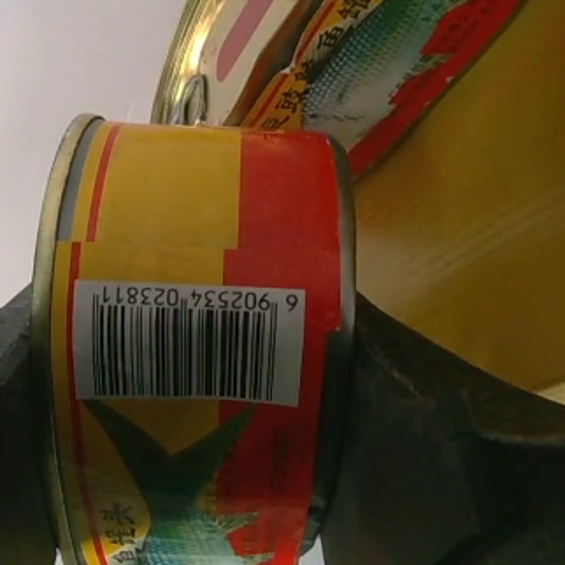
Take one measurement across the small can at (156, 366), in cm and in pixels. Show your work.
Physical span ≈ 4.3 cm
Endpoints: (35, 361), (347, 375)
Span in pixels = √((347 - 35)² + (375 - 361)²) = 312 px
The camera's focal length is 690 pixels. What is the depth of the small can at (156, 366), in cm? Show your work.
Depth = focal length × physical span / span in pixels = 690 × 4.3 / 312 = 9.5 cm
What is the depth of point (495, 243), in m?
0.134
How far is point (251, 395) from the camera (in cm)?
9.2
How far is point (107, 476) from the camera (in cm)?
9.7
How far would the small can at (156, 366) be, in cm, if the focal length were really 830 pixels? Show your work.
Depth = focal length × physical span / span in pixels = 830 × 4.3 / 312 = 11.4 cm
